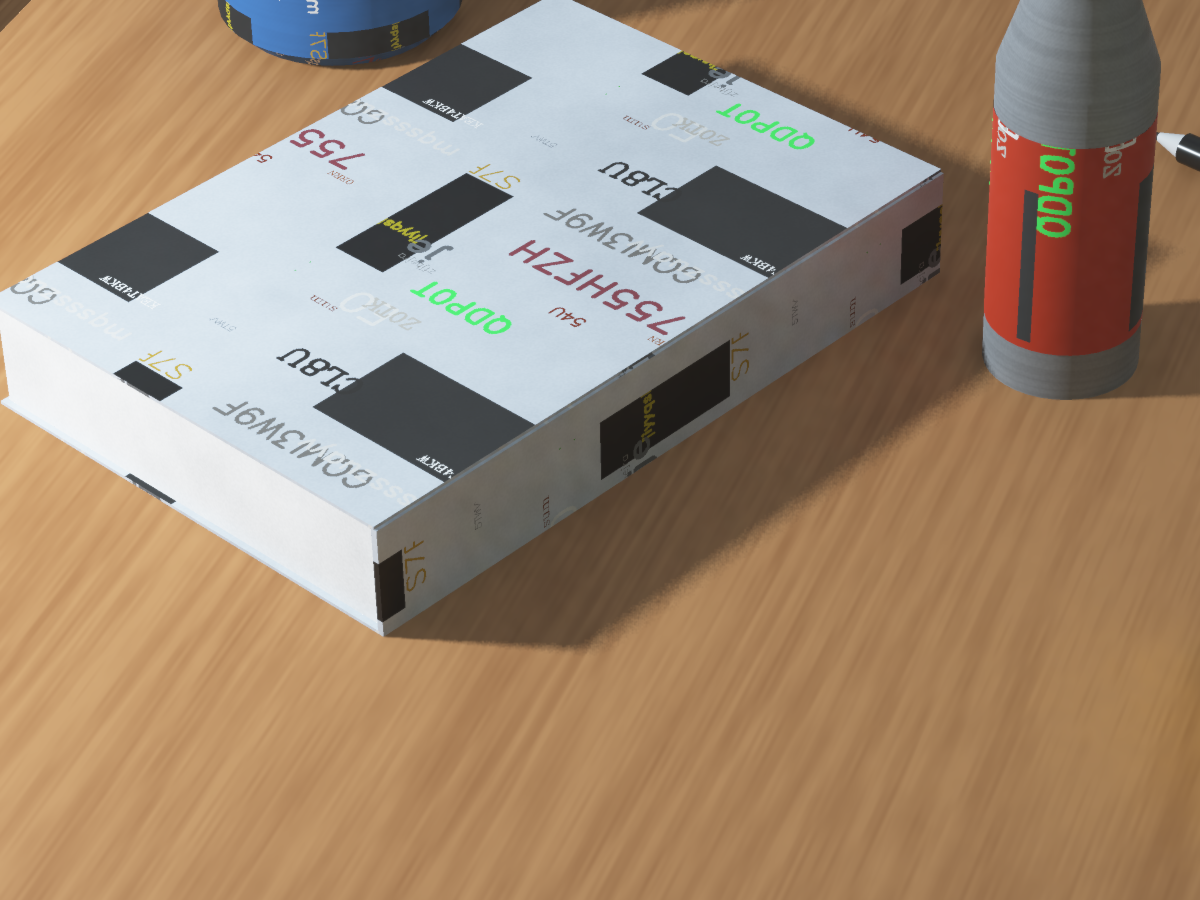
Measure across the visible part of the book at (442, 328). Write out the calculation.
Real size ≈ 23.2 cm
Opposite edges: (144, 489), (832, 119)
Apparent size = √((832 − 144)² + (489 − 119)²) = 781 px
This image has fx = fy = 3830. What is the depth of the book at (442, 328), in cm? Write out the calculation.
Depth = focal length × real size / apparent size = 3830 × 23.2 / 781 = 113.8 cm
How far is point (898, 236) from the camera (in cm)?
108.7
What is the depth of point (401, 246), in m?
1.065
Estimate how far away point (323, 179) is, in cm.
109.3
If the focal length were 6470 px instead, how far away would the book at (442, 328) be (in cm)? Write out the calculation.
Depth = focal length × real size / apparent size = 6470 × 23.2 / 781 = 192.2 cm
